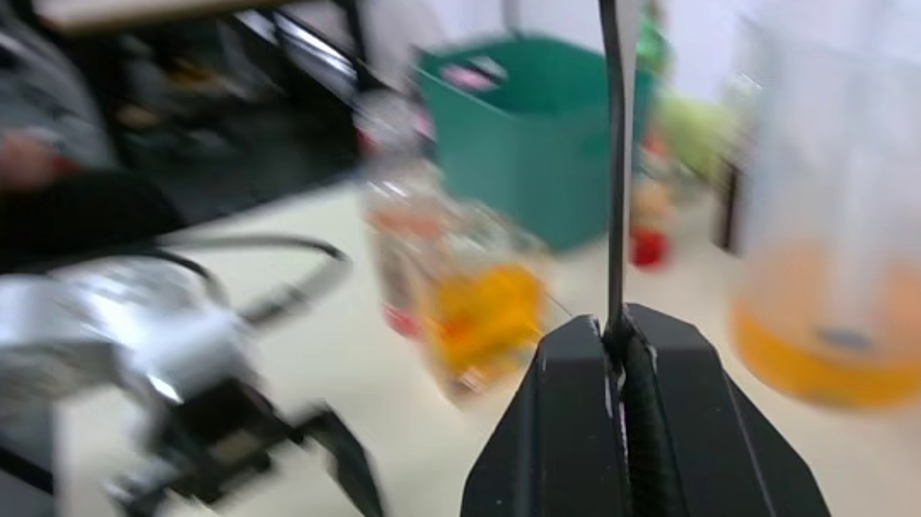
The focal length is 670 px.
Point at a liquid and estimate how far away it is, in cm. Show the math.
Position in the image: (481, 318)
Endpoints: (427, 343), (543, 314)
Size in the image = √((543 − 427)² + (343 − 314)²) = 120 px
True size ≈ 8.9 cm
Depth = focal length × true size / size in the image = 670 × 8.9 / 120 = 49.7 cm
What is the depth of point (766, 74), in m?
0.436
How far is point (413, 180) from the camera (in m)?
0.499
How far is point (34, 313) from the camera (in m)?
0.324
